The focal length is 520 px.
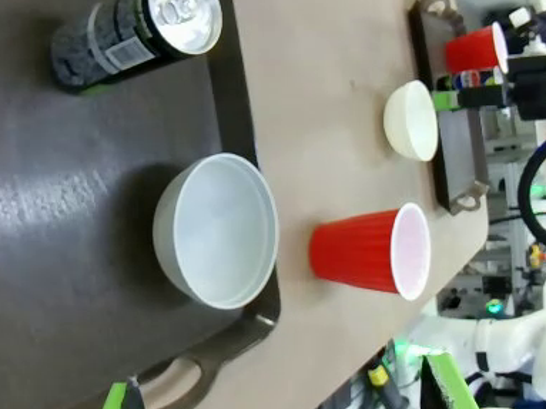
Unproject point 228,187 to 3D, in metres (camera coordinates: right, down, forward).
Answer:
(-0.036, -0.014, 0.425)

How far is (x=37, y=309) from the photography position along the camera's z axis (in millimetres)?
320

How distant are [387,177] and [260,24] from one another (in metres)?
0.327

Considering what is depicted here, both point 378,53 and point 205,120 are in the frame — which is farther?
point 378,53

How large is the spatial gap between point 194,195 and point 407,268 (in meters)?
0.248

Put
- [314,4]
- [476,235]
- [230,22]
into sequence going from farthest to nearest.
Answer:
[476,235] > [314,4] > [230,22]

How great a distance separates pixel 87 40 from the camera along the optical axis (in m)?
0.290

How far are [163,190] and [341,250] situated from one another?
0.655 feet

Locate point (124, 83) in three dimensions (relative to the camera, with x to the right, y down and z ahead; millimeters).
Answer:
(-114, -93, 381)

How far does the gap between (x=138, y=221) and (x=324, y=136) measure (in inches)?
11.41

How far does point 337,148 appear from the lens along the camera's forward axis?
63.2 cm

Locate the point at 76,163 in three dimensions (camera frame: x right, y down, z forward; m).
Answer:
(-0.139, -0.029, 0.347)

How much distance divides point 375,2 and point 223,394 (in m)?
0.634

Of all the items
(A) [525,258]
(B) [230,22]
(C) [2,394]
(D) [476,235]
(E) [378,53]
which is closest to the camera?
(C) [2,394]

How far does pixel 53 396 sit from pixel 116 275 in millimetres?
102

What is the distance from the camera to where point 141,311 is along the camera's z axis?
390mm

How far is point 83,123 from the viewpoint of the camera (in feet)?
1.152

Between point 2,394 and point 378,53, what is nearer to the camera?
point 2,394

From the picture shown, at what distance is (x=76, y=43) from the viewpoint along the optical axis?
0.300 m

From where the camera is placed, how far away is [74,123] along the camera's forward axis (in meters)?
0.346

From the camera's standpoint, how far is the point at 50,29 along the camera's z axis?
32.8 cm

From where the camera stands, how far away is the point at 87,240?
35.3cm

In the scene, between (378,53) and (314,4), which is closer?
(314,4)
